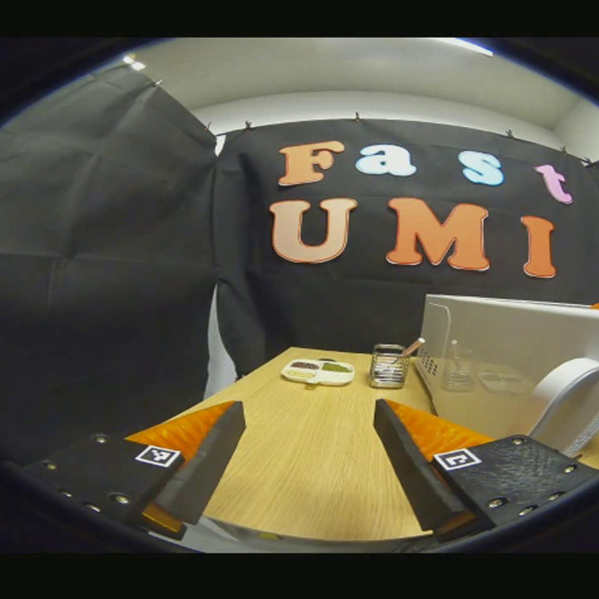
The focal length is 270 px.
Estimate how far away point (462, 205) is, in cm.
79.4
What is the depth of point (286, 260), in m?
1.002
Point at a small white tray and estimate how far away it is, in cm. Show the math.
Location: (313, 377)
Edge pixels: (282, 369), (354, 375)
Size in the image = sqrt((354 - 282)^2 + (375 - 369)^2) = 72 px
True size: about 16.9 cm
Distance = focal length * true size / size in the image = 270 * 16.9 / 72 = 63.4 cm
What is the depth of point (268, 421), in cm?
38.3
